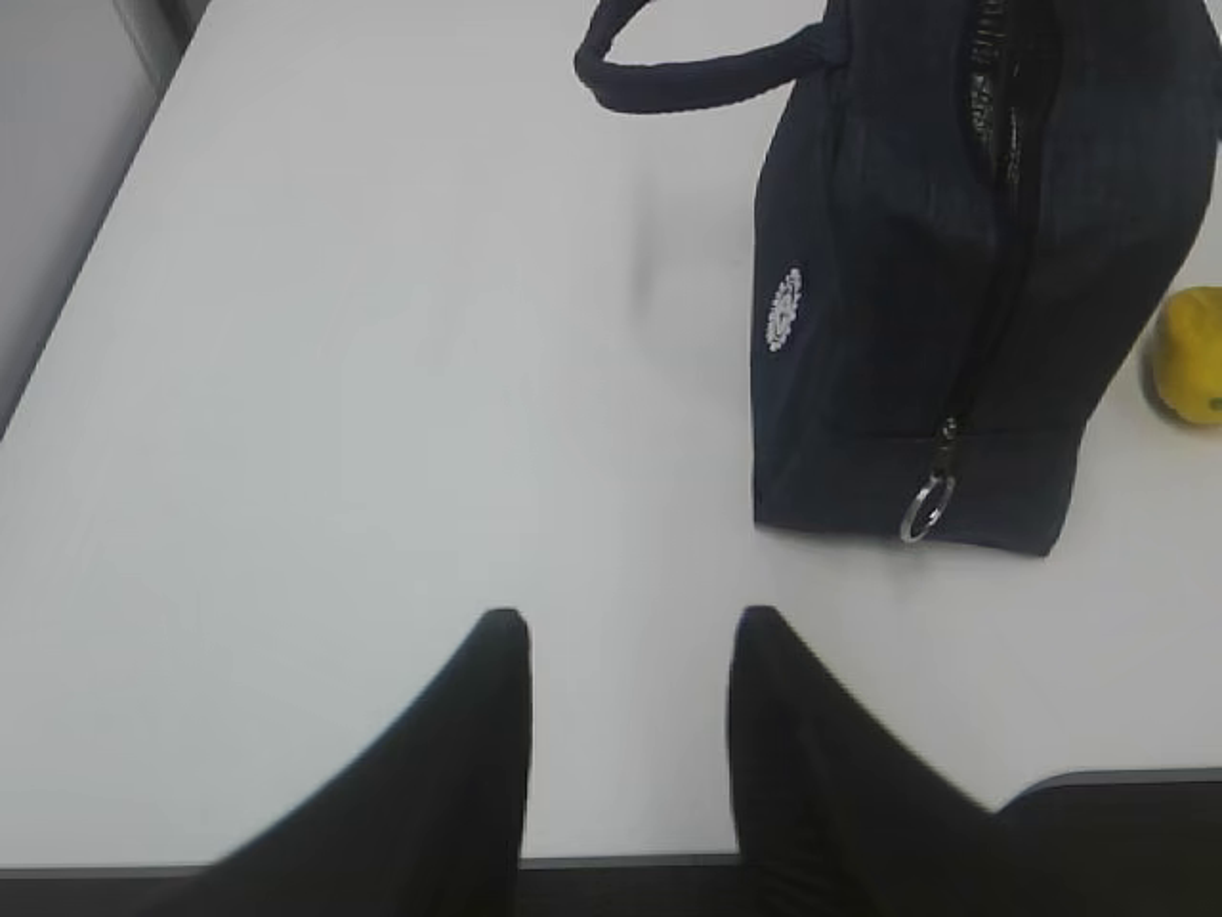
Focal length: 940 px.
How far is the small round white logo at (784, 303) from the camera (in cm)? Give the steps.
Physical span ≈ 3.6 cm
Opposite edges: (776, 349), (791, 268)
Span in pixels = √((791 - 776)² + (349 - 268)²) = 82 px
Depth = focal length · physical span / span in pixels = 940 · 3.6 / 82 = 41.3 cm
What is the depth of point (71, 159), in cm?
57.4
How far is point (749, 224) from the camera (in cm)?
53.3
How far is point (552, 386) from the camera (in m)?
0.473
